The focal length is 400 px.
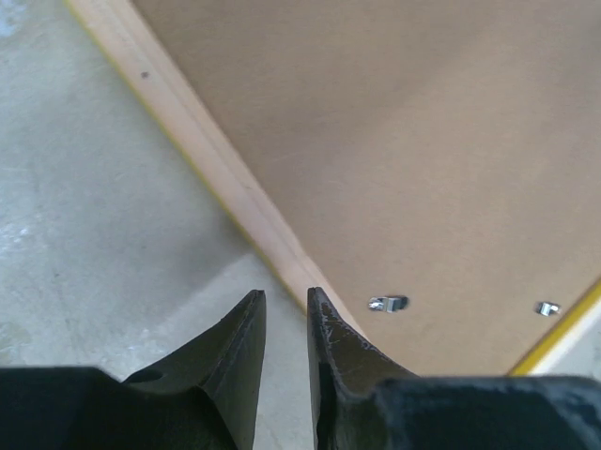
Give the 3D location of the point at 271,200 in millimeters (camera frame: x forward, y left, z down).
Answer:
(164, 11, -10)

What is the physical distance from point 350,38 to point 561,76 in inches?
5.30

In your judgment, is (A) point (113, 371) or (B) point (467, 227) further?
(B) point (467, 227)

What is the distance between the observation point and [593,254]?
0.877 ft

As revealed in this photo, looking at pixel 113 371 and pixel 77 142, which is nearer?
pixel 77 142

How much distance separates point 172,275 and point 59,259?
4.1 cm

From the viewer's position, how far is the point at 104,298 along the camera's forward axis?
15.9 centimetres

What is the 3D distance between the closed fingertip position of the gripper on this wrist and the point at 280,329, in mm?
49

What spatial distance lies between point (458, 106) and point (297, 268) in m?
0.112

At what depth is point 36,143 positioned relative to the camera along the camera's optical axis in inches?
5.46

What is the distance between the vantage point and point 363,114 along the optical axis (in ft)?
0.575

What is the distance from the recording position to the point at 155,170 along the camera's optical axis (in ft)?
0.508

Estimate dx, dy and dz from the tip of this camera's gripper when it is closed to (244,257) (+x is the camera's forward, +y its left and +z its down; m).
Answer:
(0.029, 0.020, -0.012)

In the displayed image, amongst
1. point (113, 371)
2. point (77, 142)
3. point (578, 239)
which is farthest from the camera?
point (578, 239)

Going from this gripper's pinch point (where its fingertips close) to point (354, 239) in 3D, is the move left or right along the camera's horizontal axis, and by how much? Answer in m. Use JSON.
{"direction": "right", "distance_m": 0.030}

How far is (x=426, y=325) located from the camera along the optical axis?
0.219 metres

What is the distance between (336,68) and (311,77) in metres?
0.012

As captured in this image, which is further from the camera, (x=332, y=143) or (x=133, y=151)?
(x=332, y=143)

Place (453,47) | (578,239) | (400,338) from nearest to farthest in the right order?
(453,47) → (400,338) → (578,239)

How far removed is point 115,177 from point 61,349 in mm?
71

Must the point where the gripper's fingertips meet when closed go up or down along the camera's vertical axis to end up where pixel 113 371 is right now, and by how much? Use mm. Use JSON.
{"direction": "down", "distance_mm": 34}

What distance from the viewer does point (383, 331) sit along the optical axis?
0.207m

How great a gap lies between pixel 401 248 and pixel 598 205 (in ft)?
0.525

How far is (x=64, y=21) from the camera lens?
0.134 m

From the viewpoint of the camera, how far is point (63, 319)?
155mm

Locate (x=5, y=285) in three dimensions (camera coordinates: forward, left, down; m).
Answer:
(0.145, 0.106, 0.022)

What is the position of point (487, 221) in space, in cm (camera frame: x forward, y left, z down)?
(22.0, -10.4, -0.2)
